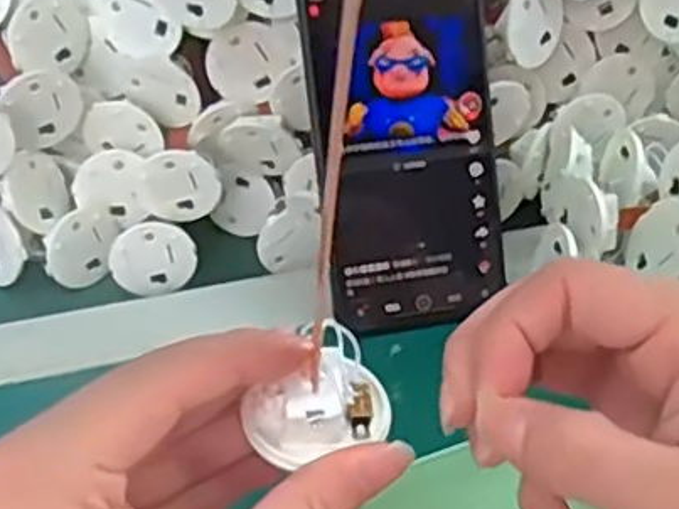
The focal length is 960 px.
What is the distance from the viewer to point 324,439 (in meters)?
0.244

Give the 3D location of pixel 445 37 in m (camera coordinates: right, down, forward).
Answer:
(0.044, -0.090, 0.405)

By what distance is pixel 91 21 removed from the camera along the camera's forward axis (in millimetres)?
465

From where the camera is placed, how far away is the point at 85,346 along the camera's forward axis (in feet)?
1.340

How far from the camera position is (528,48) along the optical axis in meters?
0.445

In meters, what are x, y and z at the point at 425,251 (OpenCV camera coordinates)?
(0.037, -0.001, 0.415)

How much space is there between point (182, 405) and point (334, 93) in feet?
0.688

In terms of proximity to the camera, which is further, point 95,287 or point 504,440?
point 95,287

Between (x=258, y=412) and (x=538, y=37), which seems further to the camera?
(x=538, y=37)

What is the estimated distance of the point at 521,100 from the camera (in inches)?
17.76

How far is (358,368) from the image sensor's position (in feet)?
0.850

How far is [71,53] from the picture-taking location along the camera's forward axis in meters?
0.463

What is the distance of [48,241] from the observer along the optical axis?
0.444m

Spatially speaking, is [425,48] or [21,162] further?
[21,162]

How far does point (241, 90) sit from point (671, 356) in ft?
0.938

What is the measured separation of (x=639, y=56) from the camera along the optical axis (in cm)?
48.0

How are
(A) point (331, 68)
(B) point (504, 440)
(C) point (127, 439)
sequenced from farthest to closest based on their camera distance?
(A) point (331, 68) > (B) point (504, 440) > (C) point (127, 439)

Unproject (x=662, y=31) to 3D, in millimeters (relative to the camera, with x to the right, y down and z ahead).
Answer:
(153, -105, 454)

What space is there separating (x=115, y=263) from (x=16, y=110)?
79mm

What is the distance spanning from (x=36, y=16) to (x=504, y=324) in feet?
0.968

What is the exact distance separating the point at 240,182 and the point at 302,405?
0.849ft

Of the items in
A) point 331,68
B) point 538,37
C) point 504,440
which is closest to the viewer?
point 504,440
